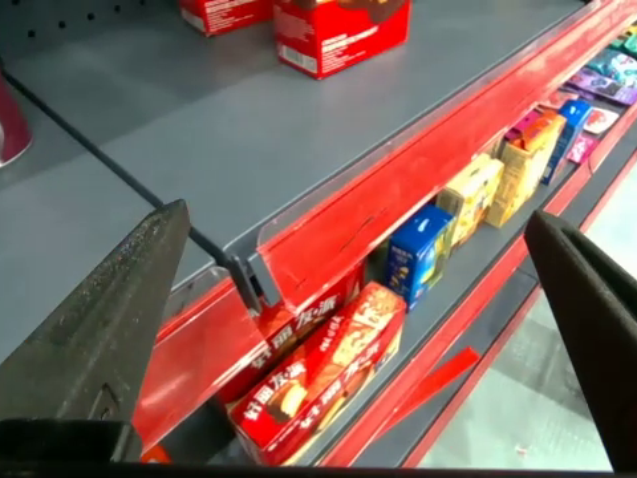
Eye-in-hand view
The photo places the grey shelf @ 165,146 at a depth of 242 mm.
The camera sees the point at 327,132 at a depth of 246 mm.
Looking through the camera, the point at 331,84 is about 284 mm away.
